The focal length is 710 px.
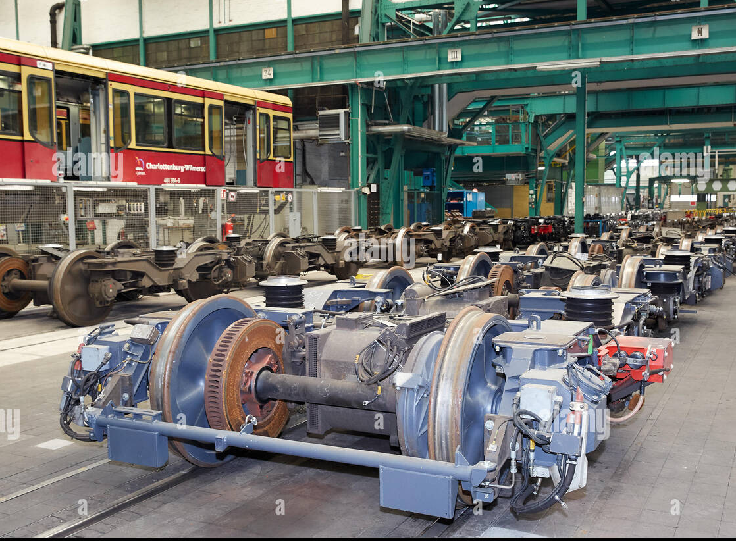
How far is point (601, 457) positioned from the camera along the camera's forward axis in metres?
4.58

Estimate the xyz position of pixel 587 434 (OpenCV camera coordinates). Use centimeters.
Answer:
(98, 73, 314)

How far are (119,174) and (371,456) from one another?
1111 cm

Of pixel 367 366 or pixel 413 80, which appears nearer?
pixel 367 366

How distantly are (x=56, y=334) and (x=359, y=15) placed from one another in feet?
49.0

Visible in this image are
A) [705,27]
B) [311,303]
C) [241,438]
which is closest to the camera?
[241,438]

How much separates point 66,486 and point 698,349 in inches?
264

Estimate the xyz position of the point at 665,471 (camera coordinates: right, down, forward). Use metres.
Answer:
(1.82, 1.23, 4.29)

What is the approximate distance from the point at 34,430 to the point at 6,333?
4.56 metres

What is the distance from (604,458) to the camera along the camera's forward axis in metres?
4.56

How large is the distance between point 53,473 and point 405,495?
2467 mm

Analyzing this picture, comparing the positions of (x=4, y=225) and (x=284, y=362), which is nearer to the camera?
(x=284, y=362)

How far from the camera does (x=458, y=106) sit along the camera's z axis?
23.9 metres

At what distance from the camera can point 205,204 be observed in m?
13.9

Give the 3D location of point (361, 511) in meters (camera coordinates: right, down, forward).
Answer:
(-0.03, 1.29, 3.77)

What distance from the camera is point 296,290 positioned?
5.54 meters

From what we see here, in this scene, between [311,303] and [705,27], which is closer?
[311,303]

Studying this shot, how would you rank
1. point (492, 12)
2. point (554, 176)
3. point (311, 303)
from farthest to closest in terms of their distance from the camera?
point (554, 176) > point (492, 12) > point (311, 303)

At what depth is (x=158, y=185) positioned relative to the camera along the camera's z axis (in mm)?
13053

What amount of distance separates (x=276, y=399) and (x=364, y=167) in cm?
1576

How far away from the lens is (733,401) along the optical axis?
19.0 ft

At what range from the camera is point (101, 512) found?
3731 millimetres

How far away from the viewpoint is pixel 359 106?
19219 millimetres
